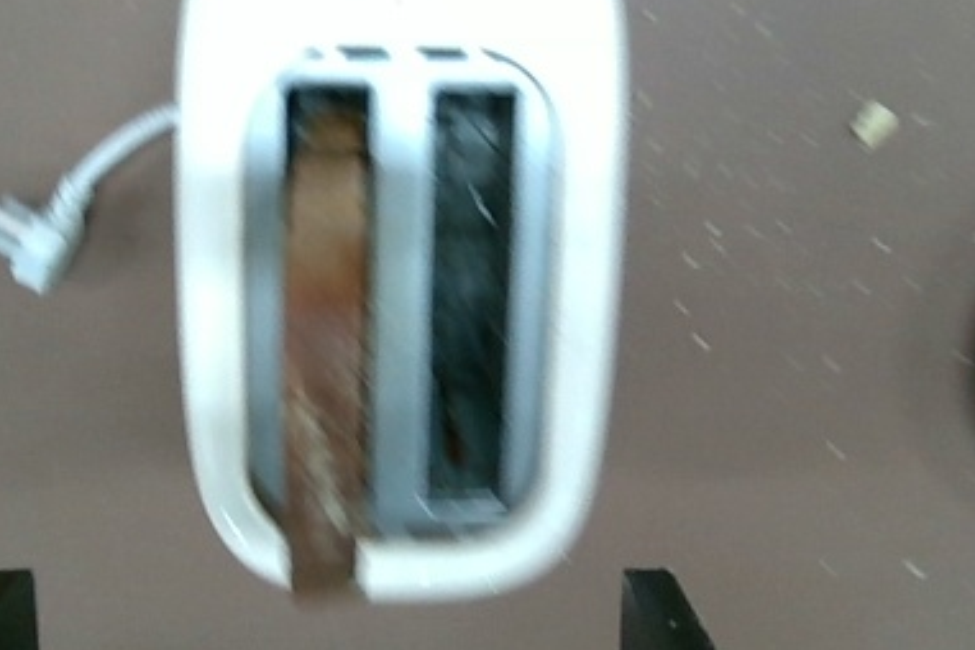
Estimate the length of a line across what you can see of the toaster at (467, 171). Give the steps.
Physical size ≈ 16.5 cm
Opposite edges: (181, 400), (626, 46)
Apparent size = √((626 − 181)² + (400 − 46)²) = 569 px
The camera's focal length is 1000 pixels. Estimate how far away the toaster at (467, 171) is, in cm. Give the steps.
Distance from the camera = focal length × physical size ÷ apparent size = 1000 × 16.5 ÷ 569 = 29.0 cm
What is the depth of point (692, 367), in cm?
46.4
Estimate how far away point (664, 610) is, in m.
0.132
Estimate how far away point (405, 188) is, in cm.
28.5
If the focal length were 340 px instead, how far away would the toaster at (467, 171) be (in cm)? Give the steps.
Distance from the camera = focal length × physical size ÷ apparent size = 340 × 16.5 ÷ 569 = 9.9 cm
